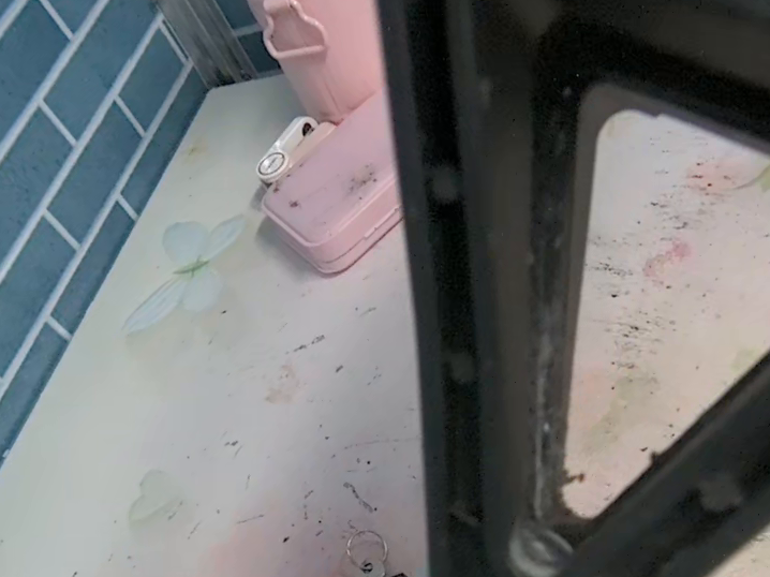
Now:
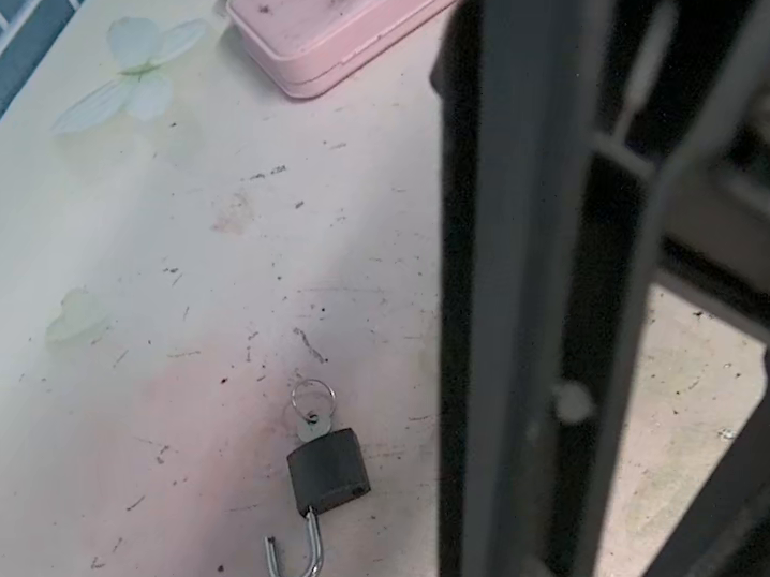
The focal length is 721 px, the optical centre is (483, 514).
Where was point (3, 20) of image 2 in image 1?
[76, 242]
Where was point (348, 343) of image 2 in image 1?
[393, 491]
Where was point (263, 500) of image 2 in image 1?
out of view
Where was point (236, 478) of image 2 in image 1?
out of view
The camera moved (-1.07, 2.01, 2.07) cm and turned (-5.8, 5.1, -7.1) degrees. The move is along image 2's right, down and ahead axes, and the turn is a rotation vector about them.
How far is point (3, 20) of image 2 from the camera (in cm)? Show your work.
Same point in image 1: (76, 242)
Lens distortion: small, but non-square pixels can throw off triangulation
Depth ≈ 50.7 cm
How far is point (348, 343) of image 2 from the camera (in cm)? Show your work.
Same point in image 1: (393, 491)
Lens distortion: small, but non-square pixels can throw off triangulation
Depth ≈ 35.3 cm
